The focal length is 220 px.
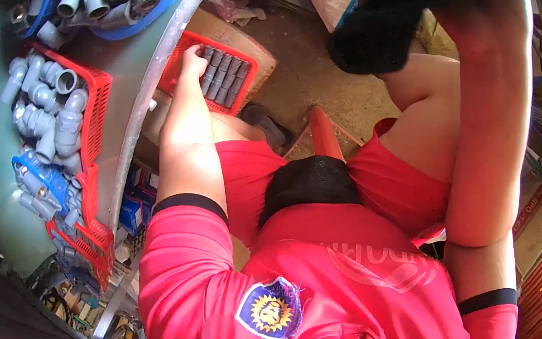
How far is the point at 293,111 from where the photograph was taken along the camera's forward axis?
33.78 inches

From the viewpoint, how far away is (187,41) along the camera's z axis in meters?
0.551

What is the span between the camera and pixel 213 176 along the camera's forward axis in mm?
309

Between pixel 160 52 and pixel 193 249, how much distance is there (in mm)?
239

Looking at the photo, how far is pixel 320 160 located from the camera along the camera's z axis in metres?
0.389

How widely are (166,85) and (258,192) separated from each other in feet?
1.542

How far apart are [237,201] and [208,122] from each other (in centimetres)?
16.4

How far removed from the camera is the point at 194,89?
0.439 m

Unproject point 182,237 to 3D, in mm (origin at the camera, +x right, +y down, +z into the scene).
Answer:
(-87, 68, 196)

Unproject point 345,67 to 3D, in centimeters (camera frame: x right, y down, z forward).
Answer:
(32.3, -43.1, 81.5)

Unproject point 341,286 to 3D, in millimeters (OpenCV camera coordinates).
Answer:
(68, 109, 177)

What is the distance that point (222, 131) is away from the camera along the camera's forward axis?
1.594ft

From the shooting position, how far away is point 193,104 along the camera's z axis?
399 mm

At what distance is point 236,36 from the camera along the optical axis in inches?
22.41

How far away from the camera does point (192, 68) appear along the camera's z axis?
1.536 ft
